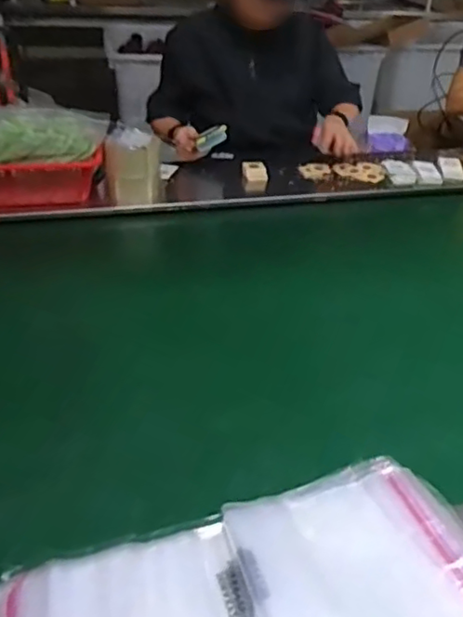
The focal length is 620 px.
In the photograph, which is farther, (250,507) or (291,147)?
(291,147)

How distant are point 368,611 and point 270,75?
1.265 meters

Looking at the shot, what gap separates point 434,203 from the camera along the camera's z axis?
131.4 cm

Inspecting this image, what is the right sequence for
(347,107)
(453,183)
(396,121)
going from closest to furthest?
(453,183), (347,107), (396,121)

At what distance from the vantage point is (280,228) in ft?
4.182

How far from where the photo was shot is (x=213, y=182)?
1427 mm

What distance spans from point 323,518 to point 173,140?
102.3 cm

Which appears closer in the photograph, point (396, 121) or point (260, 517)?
point (260, 517)

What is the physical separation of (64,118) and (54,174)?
11.3 cm

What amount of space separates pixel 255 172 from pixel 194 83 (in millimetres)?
318

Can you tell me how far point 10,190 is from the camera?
124.0 cm

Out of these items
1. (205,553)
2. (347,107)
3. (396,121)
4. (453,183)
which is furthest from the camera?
(396,121)

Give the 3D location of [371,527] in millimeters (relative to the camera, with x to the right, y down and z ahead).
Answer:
(132, 202, 608)

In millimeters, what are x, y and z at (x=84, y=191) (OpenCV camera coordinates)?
(-297, -240, 1268)

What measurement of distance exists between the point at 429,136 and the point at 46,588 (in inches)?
76.89

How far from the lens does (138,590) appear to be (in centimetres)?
57.9

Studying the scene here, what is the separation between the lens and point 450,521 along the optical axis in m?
0.623

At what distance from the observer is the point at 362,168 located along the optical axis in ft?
4.770

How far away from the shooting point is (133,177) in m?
1.255

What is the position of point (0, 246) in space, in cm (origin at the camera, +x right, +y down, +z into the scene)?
(-51.4, -14.5, 143.6)

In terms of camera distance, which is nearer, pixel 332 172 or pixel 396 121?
pixel 332 172

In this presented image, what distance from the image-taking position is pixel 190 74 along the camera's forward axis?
4.826ft

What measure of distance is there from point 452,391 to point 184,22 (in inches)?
43.05
